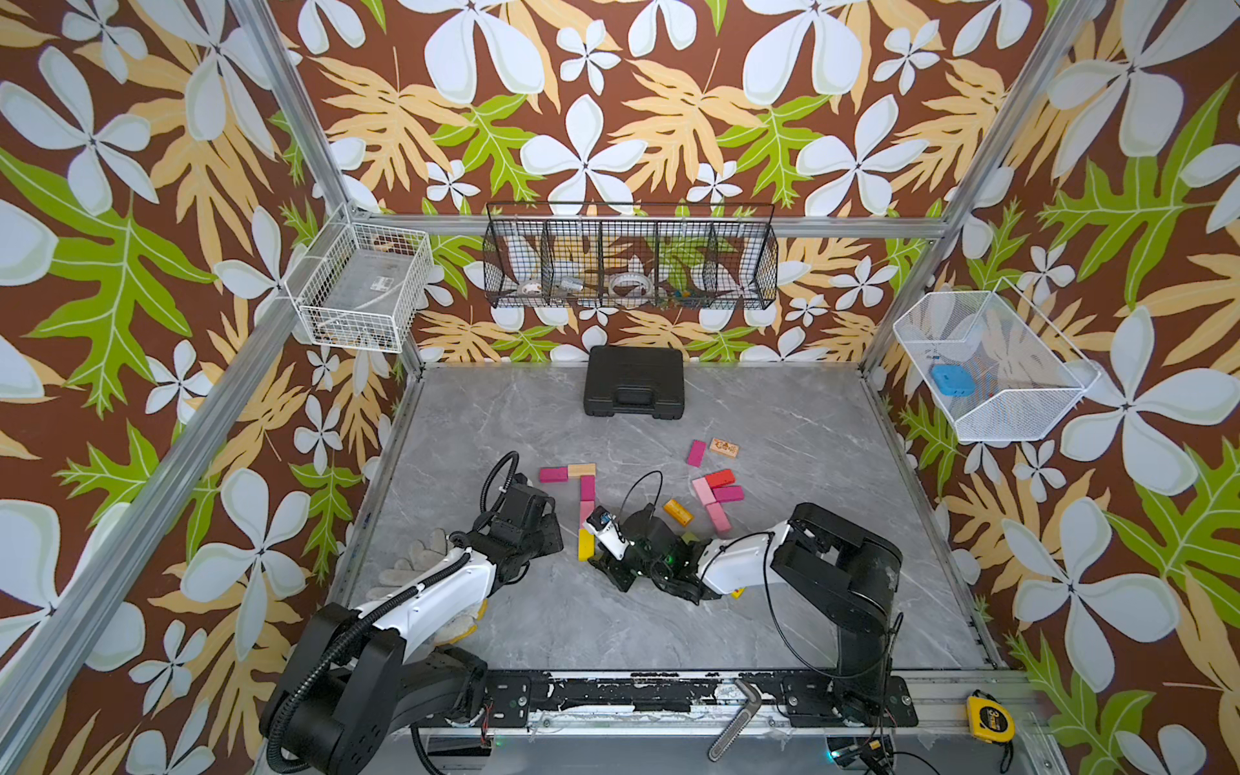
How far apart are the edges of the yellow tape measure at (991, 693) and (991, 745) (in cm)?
7.3
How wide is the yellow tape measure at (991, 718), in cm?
6.6
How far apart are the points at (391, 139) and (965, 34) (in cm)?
94.4
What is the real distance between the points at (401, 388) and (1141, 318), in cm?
136.7
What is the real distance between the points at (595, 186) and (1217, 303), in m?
0.86
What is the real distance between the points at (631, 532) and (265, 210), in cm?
75.6
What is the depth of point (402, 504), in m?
0.98
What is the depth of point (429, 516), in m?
0.97
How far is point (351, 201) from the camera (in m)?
0.92
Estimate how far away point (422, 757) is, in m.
0.69
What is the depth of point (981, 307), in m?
0.86
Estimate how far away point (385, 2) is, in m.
0.69
